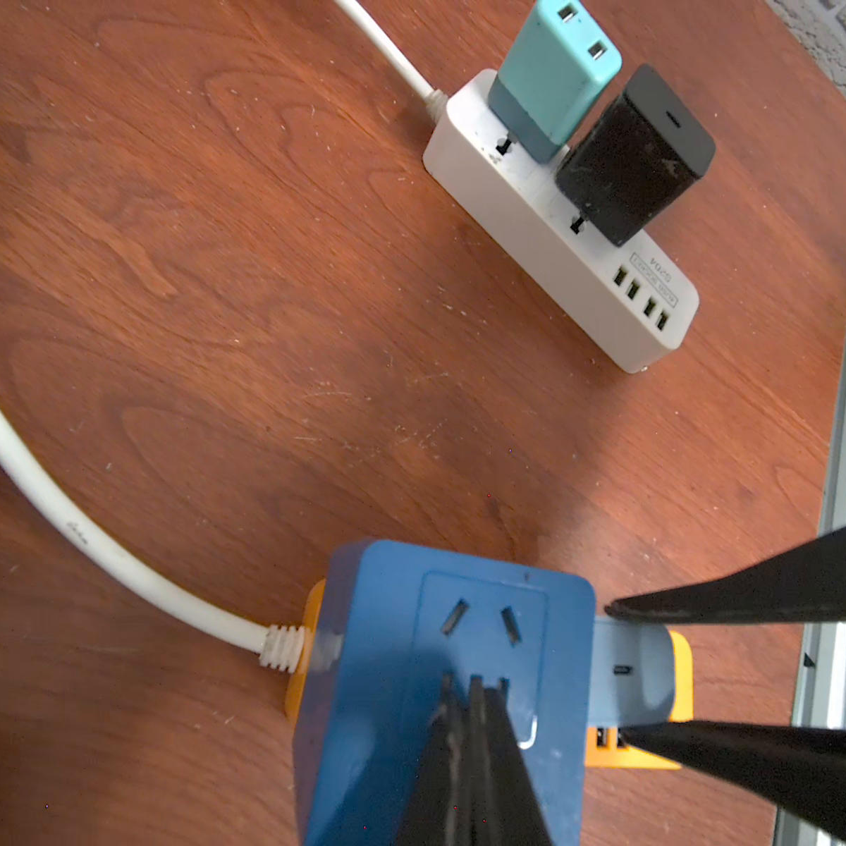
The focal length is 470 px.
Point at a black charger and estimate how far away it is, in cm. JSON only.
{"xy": [644, 154], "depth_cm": 19.6}
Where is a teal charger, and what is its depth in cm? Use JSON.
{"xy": [564, 60], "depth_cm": 18.8}
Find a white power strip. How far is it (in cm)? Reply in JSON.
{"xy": [620, 289], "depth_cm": 22.9}
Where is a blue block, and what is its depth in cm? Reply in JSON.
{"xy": [381, 662], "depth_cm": 9.2}
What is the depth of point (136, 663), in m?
0.15
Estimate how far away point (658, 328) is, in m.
0.24
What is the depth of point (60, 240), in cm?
16.1
